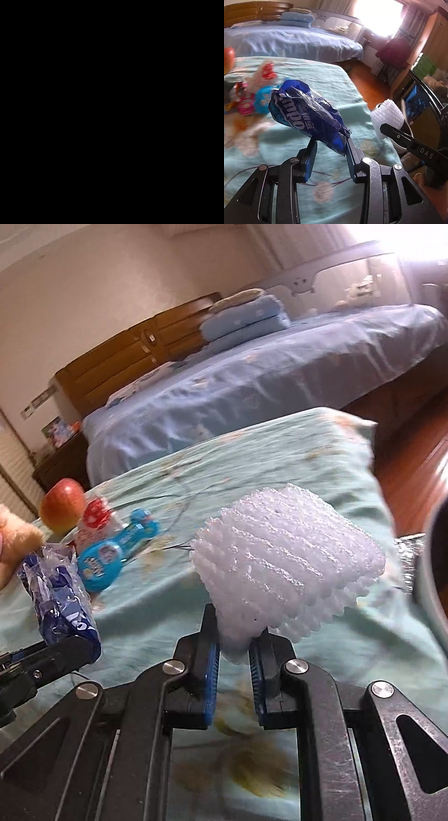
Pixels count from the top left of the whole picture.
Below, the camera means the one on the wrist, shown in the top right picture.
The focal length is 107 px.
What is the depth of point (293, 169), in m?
0.07
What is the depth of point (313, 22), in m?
1.62
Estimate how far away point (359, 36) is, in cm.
142.6
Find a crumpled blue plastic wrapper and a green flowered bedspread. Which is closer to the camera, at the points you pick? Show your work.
Crumpled blue plastic wrapper: at (307, 112), depth ≈ 9.2 cm
Green flowered bedspread: at (248, 146), depth ≈ 11.8 cm
Comparison: 9.2 < 11.8
Closer: crumpled blue plastic wrapper
